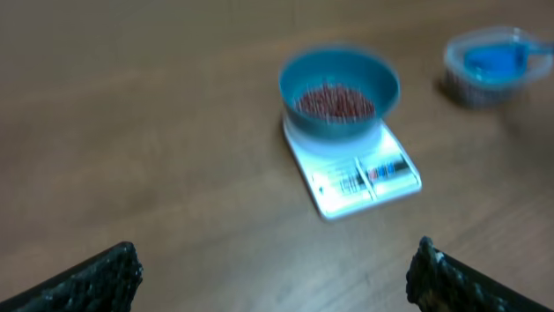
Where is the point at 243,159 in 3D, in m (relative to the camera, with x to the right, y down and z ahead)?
(-0.052, 0.006, 0.446)

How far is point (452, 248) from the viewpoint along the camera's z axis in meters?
0.355

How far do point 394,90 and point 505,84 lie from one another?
20.5cm

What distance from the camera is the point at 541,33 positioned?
63.7 cm

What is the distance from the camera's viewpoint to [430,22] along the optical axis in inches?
26.75

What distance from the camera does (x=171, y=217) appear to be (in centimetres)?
39.1

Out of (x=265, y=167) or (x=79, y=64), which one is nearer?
(x=265, y=167)

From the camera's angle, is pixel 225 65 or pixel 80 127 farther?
pixel 225 65

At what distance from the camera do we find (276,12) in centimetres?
65.1

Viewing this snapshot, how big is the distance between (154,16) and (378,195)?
540 mm

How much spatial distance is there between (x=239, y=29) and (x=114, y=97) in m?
0.305

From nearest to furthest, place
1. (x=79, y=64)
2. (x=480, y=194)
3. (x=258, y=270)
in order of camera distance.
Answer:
1. (x=258, y=270)
2. (x=480, y=194)
3. (x=79, y=64)

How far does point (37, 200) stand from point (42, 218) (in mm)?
36

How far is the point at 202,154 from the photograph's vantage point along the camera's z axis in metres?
0.454

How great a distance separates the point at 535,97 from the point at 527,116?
0.203 feet

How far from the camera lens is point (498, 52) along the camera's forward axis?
1.639 feet

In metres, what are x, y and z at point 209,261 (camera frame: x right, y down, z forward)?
(-0.084, 0.131, 0.354)

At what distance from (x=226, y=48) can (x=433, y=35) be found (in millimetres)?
470

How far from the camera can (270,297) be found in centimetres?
32.8

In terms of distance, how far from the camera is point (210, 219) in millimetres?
387

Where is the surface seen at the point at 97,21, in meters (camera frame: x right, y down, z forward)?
(-0.343, -0.257, 0.545)

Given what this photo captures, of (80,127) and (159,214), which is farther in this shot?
(80,127)

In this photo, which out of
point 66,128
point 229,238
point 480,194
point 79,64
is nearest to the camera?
point 229,238
